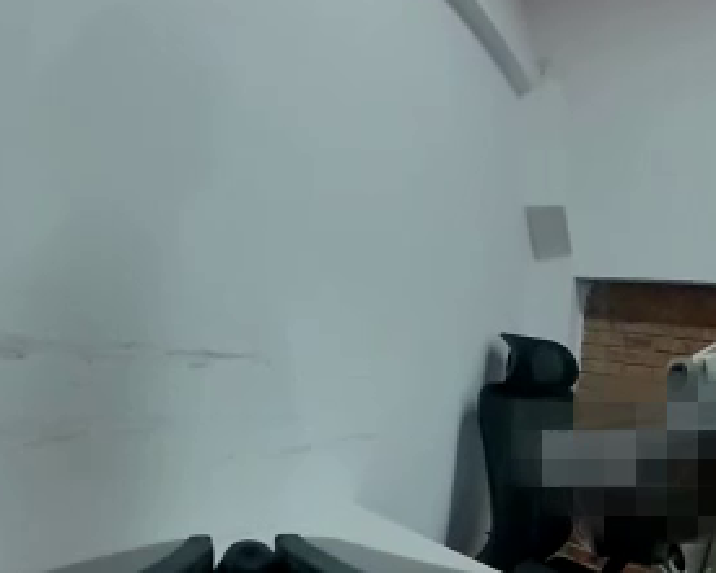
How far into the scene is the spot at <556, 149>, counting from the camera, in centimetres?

150.7 cm, roughly.

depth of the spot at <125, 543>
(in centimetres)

It's about 34.9 cm away.

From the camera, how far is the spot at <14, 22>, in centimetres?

Close to 28.0 cm.

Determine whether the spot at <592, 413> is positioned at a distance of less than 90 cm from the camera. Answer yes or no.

no

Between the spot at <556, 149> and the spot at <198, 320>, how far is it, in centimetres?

Roughly 153.4 cm in a straight line.

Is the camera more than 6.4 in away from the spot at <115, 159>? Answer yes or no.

yes

